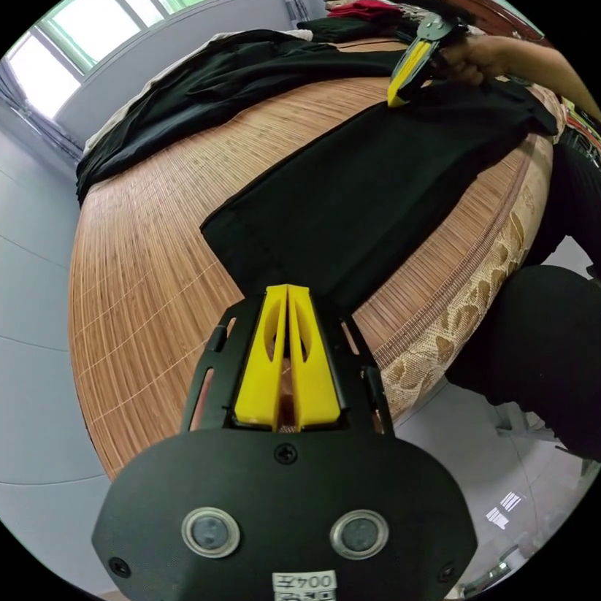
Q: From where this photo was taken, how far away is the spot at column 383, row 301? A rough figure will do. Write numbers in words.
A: Twenty-three centimetres
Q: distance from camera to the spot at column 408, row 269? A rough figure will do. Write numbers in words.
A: Twenty-three centimetres
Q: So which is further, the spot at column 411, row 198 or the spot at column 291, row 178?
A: The spot at column 291, row 178
